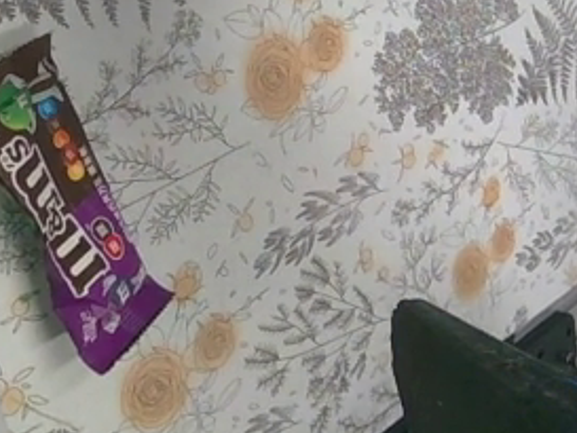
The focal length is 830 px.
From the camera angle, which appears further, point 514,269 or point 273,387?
point 514,269

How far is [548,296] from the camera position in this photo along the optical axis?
2.156ft

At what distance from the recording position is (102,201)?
0.357 m

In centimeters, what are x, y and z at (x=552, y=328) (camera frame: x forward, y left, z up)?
(65.5, -19.4, -8.3)

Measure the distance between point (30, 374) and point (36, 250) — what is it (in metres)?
0.056

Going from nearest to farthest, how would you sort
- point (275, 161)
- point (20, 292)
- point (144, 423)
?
point (20, 292) → point (144, 423) → point (275, 161)

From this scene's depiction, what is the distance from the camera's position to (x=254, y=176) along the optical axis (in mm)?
436

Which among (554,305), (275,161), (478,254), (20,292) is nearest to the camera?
(20,292)

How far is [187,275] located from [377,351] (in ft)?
0.525

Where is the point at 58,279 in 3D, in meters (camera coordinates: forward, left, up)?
(0.332, 0.095, -0.026)

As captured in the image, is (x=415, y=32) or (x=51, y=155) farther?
(x=415, y=32)

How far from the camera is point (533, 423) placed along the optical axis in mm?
101

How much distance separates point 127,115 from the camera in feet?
1.237

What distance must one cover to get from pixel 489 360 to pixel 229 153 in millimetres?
316

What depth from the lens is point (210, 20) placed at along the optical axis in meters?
0.405

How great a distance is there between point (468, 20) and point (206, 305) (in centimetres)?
26.3

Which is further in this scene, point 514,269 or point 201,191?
point 514,269

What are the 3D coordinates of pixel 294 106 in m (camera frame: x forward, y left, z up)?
(0.451, -0.002, 0.059)

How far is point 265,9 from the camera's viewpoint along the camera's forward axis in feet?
1.410

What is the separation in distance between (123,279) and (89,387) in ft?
0.193

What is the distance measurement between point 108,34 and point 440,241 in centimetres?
27.7

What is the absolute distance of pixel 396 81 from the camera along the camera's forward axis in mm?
507

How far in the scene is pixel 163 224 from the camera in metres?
0.398
